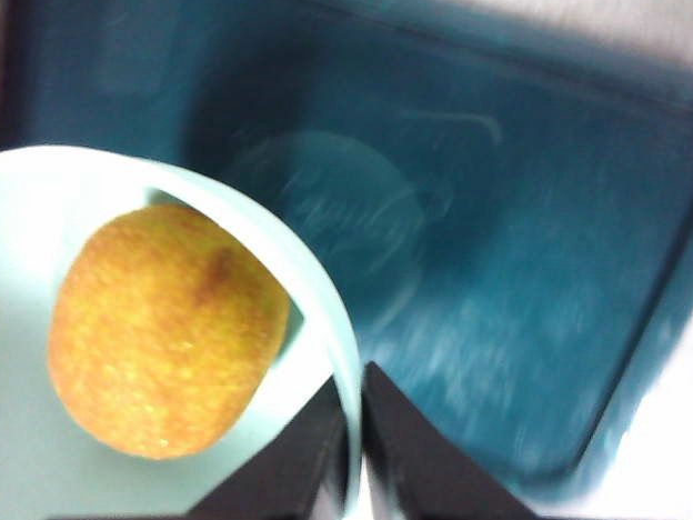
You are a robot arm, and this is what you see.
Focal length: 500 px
- the orange-brown fruit seen at (163, 329) distance to camera: 4.6 in
- the spot at pixel (265, 178) distance to camera: 7.1 in
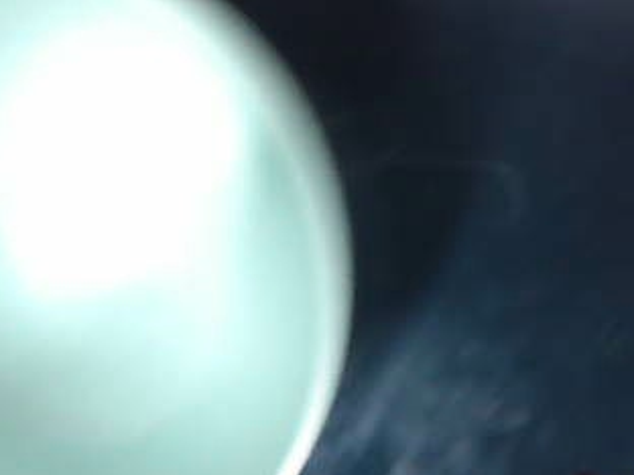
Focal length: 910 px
- the empty mint-teal bowl seen at (19, 293) distance to camera: 8.4 in
- the dark plate seen at (578, 252) distance to camera: 7.9 in
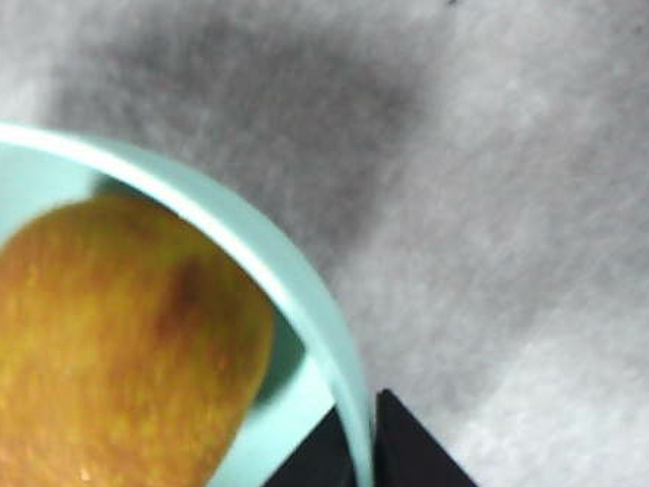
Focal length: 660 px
- the golden oval fruit seen at (106, 361) distance to camera: 4.5 in
- the spot at pixel (97, 409) distance to camera: 4.5 in
